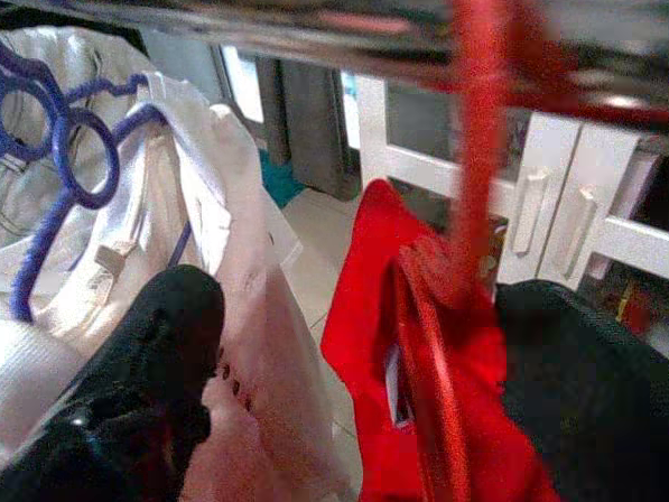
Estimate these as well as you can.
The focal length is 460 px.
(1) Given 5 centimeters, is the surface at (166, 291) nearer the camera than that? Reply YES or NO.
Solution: NO
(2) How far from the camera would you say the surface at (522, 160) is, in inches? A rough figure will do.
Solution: 26 inches
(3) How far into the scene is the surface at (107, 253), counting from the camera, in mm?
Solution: 238 millimeters
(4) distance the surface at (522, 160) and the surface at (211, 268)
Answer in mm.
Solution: 514 millimeters
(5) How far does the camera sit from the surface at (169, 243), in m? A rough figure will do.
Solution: 0.29 meters
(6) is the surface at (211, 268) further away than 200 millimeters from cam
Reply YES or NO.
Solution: YES
